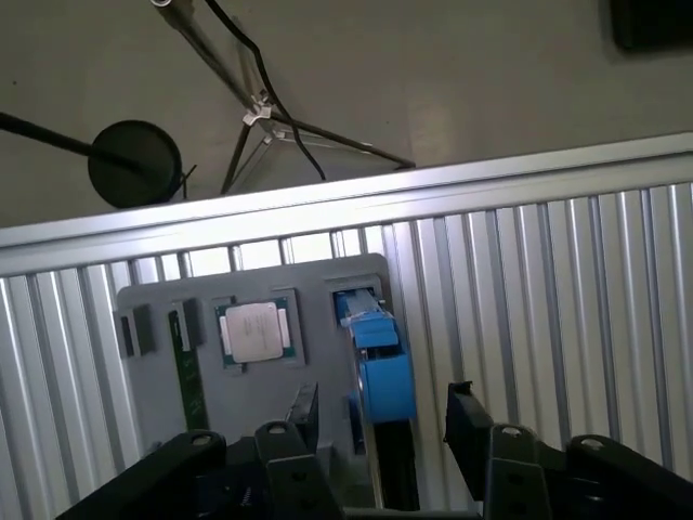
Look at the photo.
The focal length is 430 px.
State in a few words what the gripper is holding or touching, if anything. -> Nothing, it appears open and empty
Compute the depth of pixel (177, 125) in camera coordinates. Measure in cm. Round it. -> 110 cm
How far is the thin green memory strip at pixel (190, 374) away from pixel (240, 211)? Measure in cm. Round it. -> 13 cm
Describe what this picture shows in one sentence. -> Black gripper fingers reach over a grey holder containing a processor chip, a thin green circuit stick and a blue and black part, set on a ridged metal surface with stands on the floor beyond.
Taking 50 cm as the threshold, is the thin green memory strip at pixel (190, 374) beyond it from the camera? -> nope
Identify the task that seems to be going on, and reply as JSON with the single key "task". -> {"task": "handling computer parts in a grey holder, possibly about to pick up the blue and black part"}
